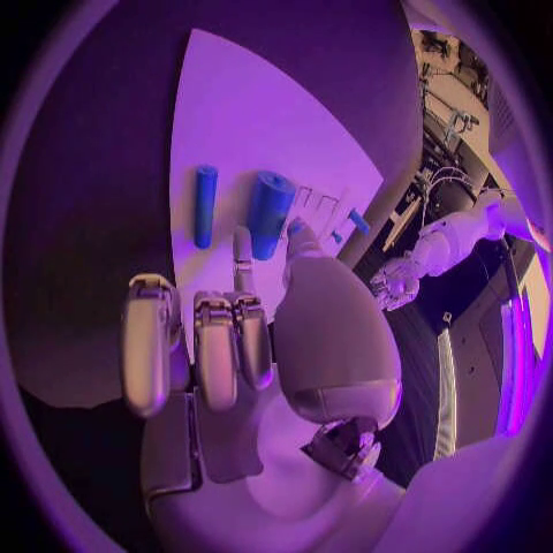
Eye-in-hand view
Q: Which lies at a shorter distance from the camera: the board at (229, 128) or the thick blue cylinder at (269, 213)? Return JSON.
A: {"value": "board"}
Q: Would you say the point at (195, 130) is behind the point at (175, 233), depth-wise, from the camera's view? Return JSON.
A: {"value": false}
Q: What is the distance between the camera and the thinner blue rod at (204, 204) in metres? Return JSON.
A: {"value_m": 0.093}
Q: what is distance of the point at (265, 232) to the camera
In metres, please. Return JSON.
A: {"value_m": 0.128}
